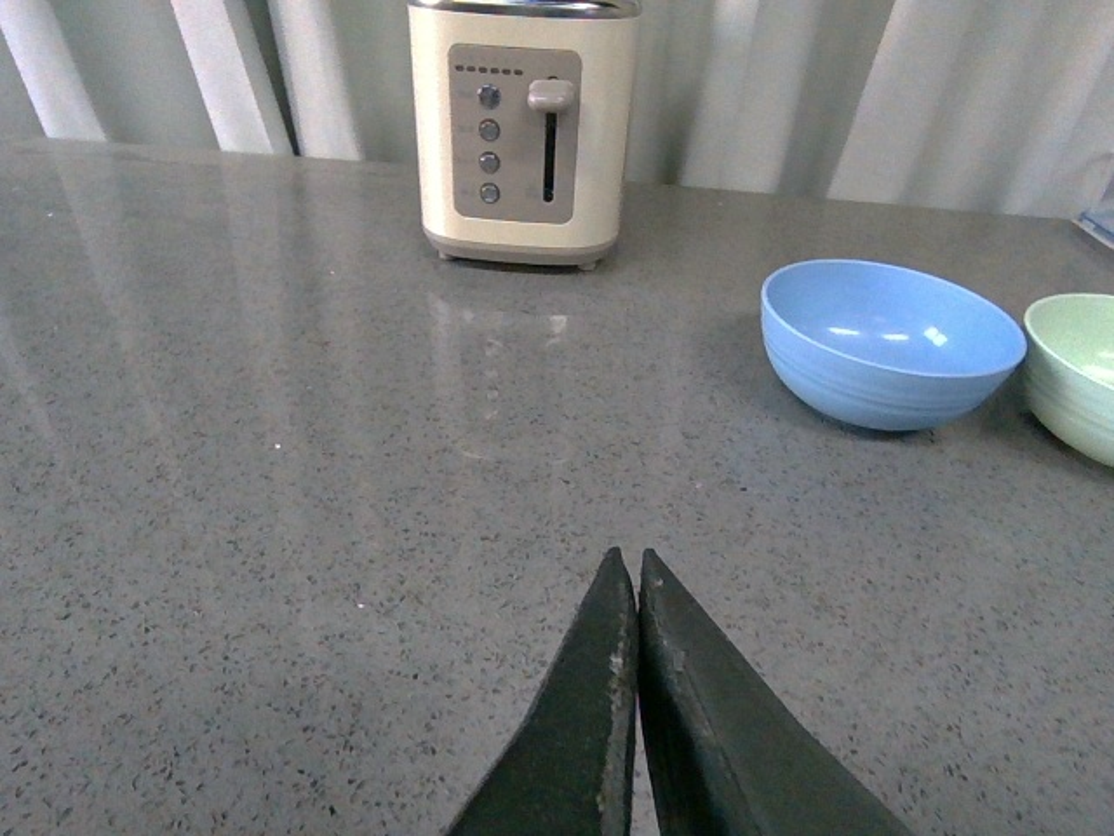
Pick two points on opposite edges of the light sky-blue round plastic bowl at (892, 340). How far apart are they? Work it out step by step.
Actual span ≈ 11.9 cm
Edges: (761, 315), (1007, 381)
Span in pixels = sqrt((1007 - 761)^2 + (381 - 315)^2) = 255 px
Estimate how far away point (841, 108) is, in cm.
67.5
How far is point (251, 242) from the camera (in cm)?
56.0
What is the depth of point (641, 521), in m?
0.311
